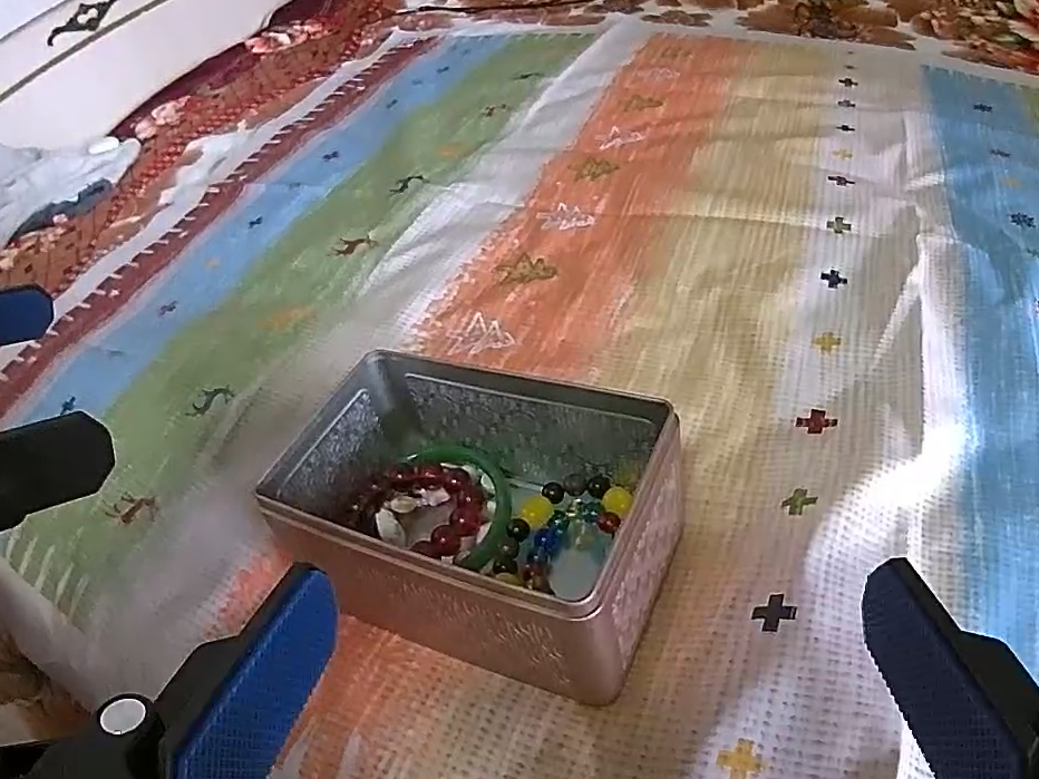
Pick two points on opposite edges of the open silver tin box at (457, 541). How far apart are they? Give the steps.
Physical size: about 11.2 cm
Edges: (421, 645), (516, 374)
Apparent size = sqrt((516 - 421)^2 + (645 - 374)^2) = 287 px
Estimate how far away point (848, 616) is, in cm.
23.1
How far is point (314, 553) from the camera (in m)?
0.23
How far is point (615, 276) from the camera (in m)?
0.42
